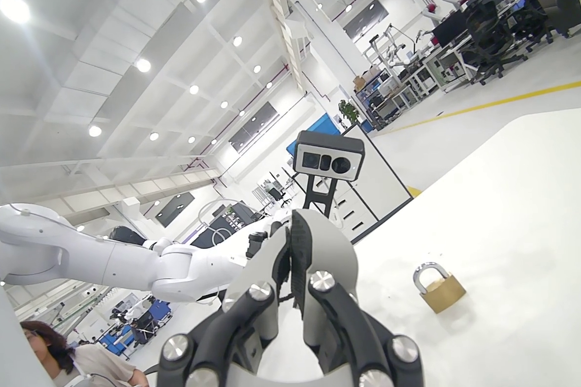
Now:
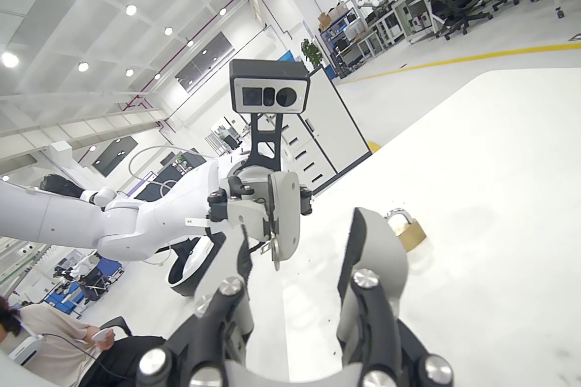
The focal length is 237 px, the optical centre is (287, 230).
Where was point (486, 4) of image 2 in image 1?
[519, 47]
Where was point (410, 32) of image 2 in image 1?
[444, 82]
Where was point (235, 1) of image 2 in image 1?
[279, 76]
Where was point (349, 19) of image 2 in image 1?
[383, 79]
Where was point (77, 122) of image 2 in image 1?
[146, 181]
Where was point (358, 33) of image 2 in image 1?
[392, 89]
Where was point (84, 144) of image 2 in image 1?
[150, 199]
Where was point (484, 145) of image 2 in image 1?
[523, 193]
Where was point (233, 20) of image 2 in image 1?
[278, 91]
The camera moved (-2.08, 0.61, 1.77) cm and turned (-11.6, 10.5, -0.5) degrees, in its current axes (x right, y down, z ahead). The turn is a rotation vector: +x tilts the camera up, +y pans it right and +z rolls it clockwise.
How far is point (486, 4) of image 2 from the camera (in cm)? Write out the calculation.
In image 1: (519, 47)
Lens distortion: too large to triangulate
Depth ≈ 325.9 cm
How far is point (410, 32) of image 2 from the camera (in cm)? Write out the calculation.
In image 1: (444, 82)
Lens distortion: too large to triangulate
Depth ≈ 439.7 cm
